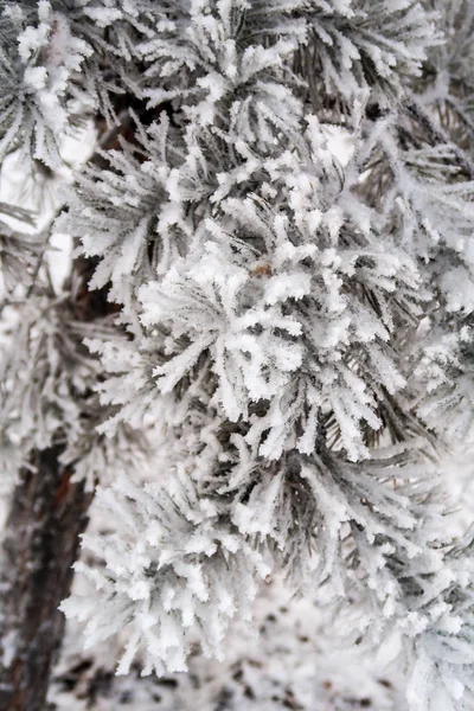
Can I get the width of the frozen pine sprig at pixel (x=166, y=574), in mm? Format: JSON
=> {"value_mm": 110}
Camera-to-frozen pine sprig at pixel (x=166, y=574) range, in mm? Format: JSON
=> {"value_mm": 471}
